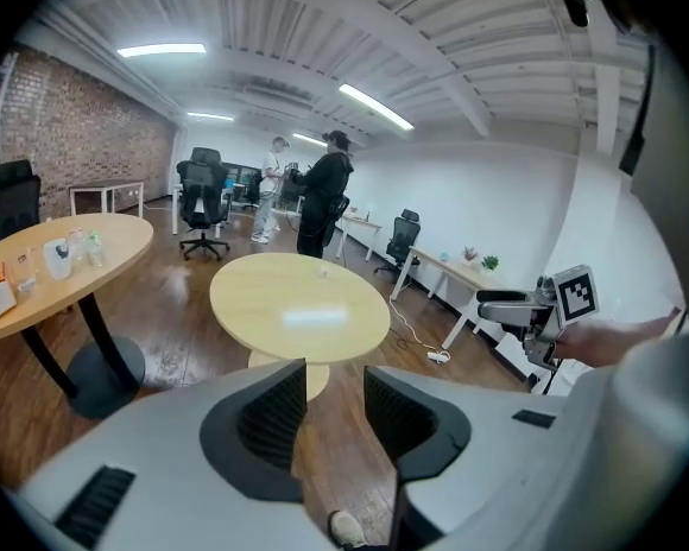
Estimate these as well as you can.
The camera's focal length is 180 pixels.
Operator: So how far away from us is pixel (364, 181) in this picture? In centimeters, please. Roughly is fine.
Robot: 450 cm
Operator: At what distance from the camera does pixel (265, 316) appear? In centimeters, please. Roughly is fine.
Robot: 41 cm
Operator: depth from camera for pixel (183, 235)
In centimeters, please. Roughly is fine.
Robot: 215 cm
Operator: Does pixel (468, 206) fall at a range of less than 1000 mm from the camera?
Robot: no
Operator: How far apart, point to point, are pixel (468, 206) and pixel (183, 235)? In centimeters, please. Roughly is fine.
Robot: 433 cm
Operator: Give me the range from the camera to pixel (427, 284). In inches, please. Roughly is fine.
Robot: 117 in
